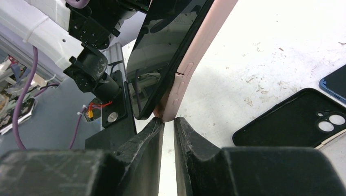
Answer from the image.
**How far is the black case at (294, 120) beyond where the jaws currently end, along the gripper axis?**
2.4 inches.

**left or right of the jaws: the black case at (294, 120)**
Right.

